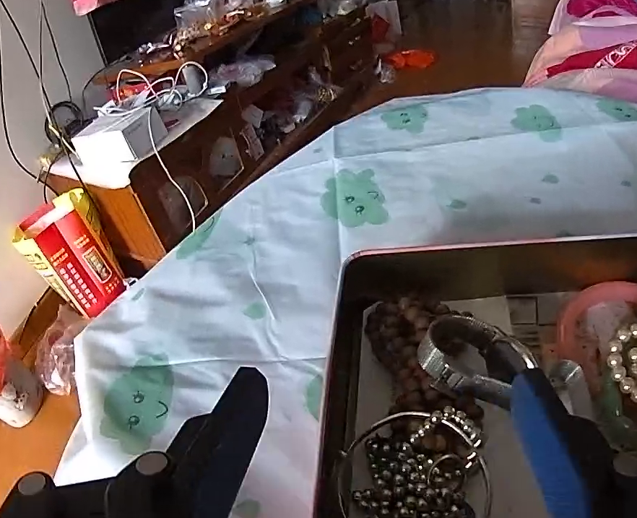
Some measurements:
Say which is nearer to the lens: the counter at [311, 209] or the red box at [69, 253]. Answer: counter
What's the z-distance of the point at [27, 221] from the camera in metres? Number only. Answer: 1.106
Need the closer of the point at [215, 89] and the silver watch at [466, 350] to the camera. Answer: silver watch at [466, 350]
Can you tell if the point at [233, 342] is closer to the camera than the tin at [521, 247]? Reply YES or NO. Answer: NO
